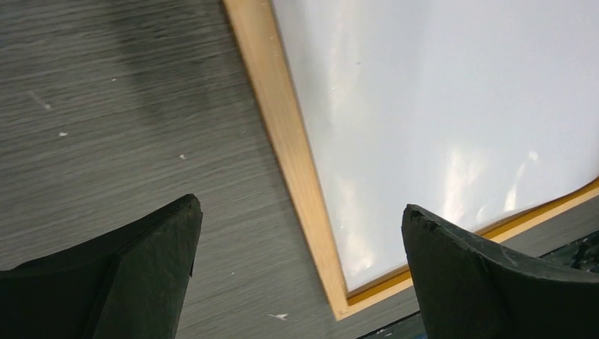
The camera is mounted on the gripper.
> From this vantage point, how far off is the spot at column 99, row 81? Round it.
approximately 16 cm
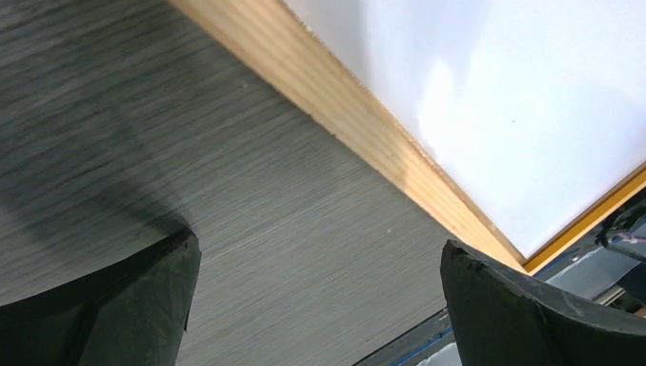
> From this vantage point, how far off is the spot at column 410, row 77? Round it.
approximately 14 cm
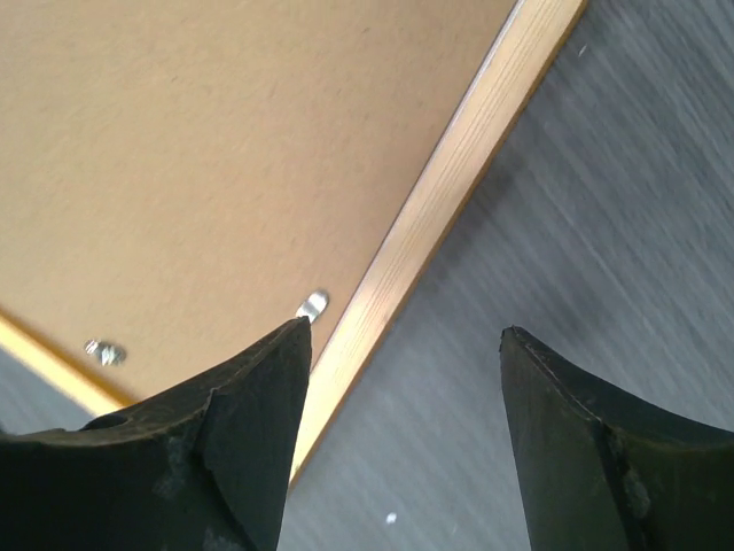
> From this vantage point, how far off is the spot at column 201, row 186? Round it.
approximately 22 cm
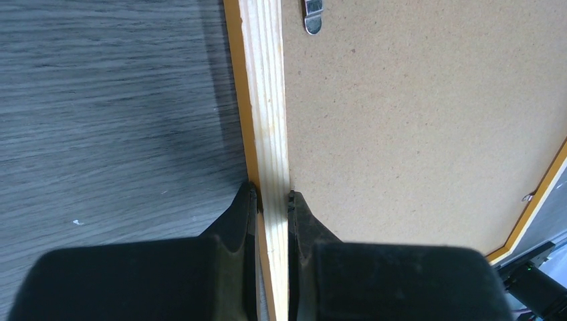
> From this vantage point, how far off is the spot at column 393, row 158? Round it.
approximately 19 cm
